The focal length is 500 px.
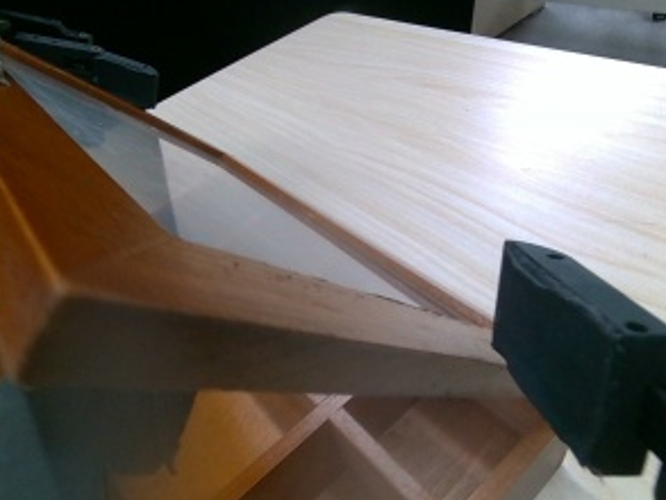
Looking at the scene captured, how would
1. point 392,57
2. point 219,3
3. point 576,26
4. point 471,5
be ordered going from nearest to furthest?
point 392,57
point 219,3
point 471,5
point 576,26

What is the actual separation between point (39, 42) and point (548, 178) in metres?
0.340

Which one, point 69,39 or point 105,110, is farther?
point 69,39

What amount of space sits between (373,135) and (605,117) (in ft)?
0.602

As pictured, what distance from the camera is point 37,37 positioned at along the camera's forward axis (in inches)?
11.15

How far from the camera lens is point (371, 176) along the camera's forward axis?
39.6cm

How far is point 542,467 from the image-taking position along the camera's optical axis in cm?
19.6

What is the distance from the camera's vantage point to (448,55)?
1.715 feet

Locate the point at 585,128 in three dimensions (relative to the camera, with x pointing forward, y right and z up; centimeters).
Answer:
(38.8, 19.4, 9.4)

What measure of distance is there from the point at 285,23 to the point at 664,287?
1.116 m

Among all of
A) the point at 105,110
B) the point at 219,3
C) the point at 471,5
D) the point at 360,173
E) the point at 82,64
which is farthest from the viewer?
the point at 471,5

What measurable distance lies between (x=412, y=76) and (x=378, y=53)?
7.8cm

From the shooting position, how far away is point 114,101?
0.872 ft

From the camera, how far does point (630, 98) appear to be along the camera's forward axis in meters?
0.406

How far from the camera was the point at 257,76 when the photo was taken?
1.922 ft

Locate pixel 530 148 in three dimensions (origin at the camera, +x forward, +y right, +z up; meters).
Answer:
(0.383, 0.150, 0.077)

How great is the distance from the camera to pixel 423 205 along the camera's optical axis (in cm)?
35.9

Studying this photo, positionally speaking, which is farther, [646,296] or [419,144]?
[419,144]

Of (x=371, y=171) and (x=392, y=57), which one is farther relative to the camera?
(x=392, y=57)

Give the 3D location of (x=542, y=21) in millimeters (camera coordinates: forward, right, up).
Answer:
(2120, 886, 972)

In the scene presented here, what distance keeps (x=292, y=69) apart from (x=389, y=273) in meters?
0.380

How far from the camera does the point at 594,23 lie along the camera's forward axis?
200.6cm

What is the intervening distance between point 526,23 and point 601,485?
2.301 meters
